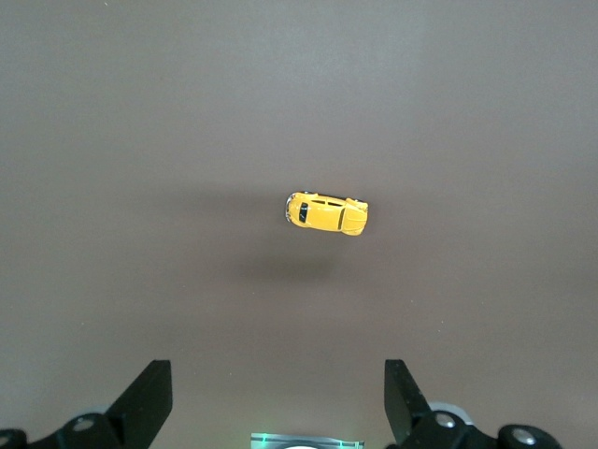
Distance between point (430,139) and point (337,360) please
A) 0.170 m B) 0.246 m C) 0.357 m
C) 0.357 m
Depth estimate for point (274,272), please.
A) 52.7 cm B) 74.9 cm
A) 52.7 cm
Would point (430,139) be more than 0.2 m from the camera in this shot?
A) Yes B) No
A) Yes
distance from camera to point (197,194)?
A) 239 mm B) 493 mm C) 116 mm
B) 493 mm
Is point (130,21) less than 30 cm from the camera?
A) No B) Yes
A) No
